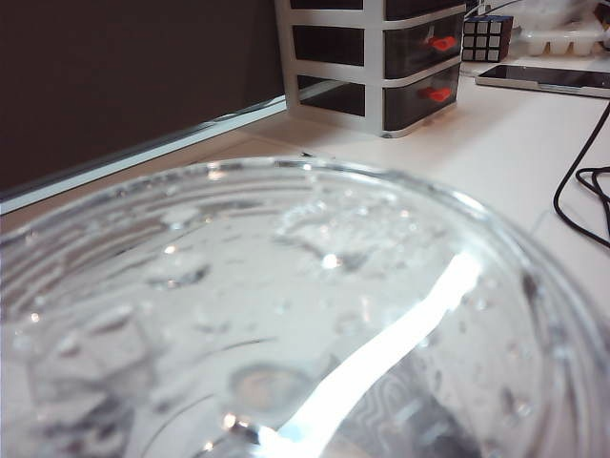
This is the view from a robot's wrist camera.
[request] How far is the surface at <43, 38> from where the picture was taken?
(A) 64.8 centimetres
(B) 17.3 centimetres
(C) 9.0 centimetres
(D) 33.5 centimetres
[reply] D
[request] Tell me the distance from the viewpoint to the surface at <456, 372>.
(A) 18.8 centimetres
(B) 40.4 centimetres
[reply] A
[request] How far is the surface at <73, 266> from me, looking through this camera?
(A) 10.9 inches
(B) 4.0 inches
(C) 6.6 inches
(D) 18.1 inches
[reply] A
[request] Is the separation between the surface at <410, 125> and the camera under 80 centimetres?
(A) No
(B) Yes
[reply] B
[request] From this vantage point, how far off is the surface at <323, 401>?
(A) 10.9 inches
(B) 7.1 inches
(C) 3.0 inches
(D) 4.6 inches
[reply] B
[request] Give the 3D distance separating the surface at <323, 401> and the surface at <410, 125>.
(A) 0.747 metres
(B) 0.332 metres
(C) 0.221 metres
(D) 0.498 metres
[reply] B
